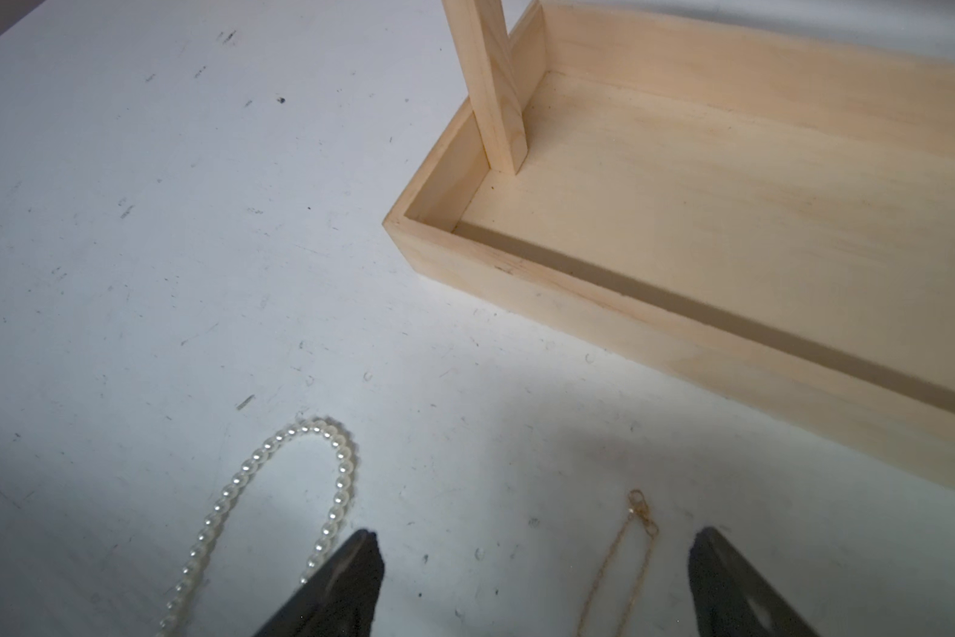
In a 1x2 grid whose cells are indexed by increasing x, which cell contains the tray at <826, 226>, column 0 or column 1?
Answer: column 1
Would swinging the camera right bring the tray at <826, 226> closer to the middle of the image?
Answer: yes
